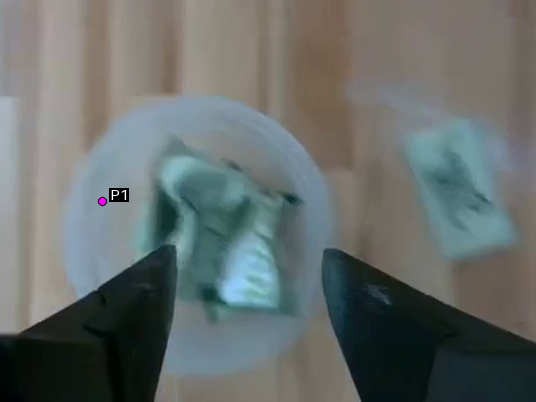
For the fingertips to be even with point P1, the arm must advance 0.095m.
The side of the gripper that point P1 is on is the left.
